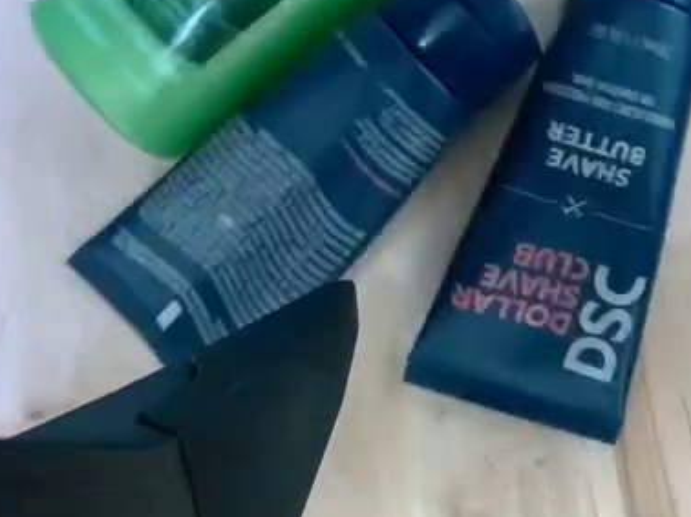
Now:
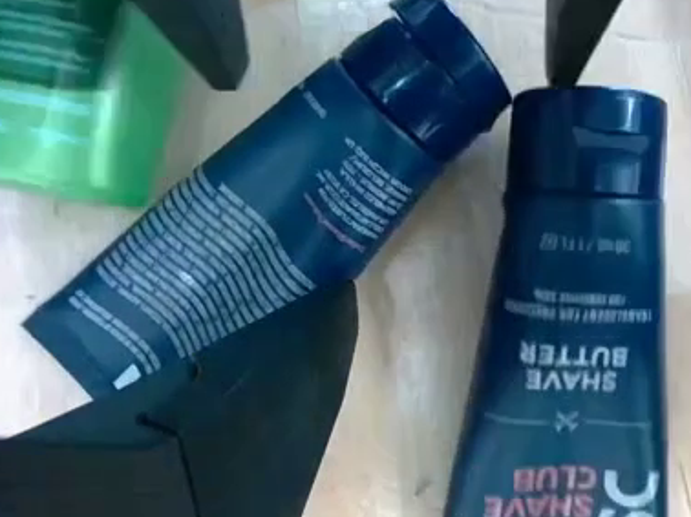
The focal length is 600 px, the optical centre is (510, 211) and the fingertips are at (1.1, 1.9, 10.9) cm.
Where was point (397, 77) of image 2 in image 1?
[433, 25]
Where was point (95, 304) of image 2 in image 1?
[138, 243]
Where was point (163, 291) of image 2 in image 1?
[203, 232]
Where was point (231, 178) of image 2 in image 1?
[272, 125]
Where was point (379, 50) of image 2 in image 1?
out of view
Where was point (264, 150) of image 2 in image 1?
[305, 99]
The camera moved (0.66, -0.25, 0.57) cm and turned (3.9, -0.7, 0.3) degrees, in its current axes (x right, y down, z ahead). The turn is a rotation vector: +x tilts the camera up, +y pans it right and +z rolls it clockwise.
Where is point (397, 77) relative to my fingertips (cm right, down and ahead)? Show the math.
Same point in image 1: (433, 25)
Lens distortion: small
With the camera's turn undone = (433, 25) rotated by (-3.9, 0.7, -0.3) degrees = (441, 70)
Parallax in x = 441 − 397 = 44 px
Pixels from centre = 441 − 510 = -69 px
Depth = (focal length × move right − pixels from centre × move ahead) ÷ parallax = (600 × 0.66 − (-69) × 0.57) ÷ 44 = (396 − (-39.33)) ÷ 44 = 435.33 ÷ 44 = 9.9 cm
Right of the camera = (x − centre x) × depth ÷ focal length = (397 − 510) × 9.9 ÷ 600 = -1.9 cm
Down from the camera = (y − centre y) × depth ÷ focal length = (77 − 211) × 9.9 ÷ 600 = -2.2 cm
From the fingertips = (right, down, depth) − fingertips = (-1.9, -2.2, 9.9) − (1.1, 1.9, 10.9) = (-3.0, -4.1, -1.0) cm
If I closed now, would that point be between the fingertips? no
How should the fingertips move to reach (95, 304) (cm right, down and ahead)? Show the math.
Same point in image 1: (138, 243)
Lens distortion: small
With the camera's turn undone = (138, 243) rotated by (-3.9, 0.7, -0.3) degrees = (146, 286)
Parallax in x = 146 − 95 = 51 px
Pixels from centre = 146 − 510 = -364 px
Depth = (focal length × move right − pixels from centre × move ahead) ÷ parallax = (600 × 0.66 − (-364) × 0.57) ÷ 51 = (396 − (-207.48)) ÷ 51 = 603.48 ÷ 51 = 11.8 cm
Right of the camera ≈ -8.3 cm
Down from the camera ≈ 1.9 cm
From the fingertips = (right, down, depth) − fingertips = (-8.3, 1.9, 11.8) − (1.1, 1.9, 10.9) = (-9.4, 0.0, 0.9) cm
If I closed now, would that point be between the fingertips? no
